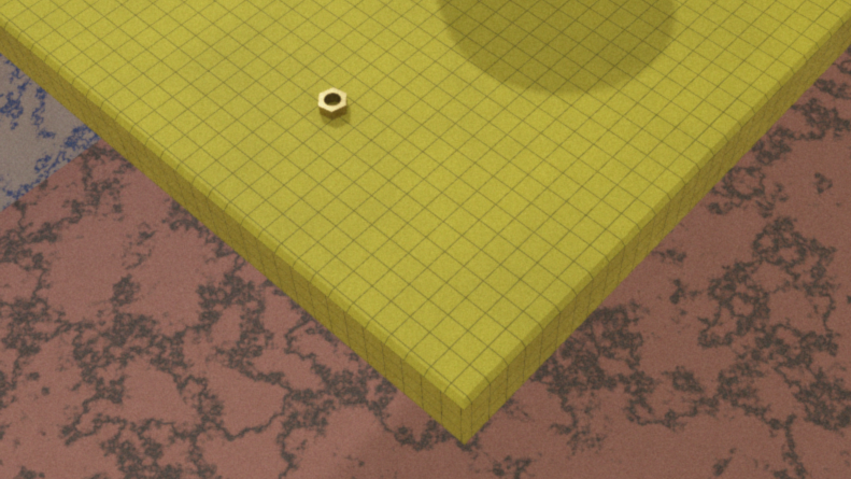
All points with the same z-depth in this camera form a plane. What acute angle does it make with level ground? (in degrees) ~34°.
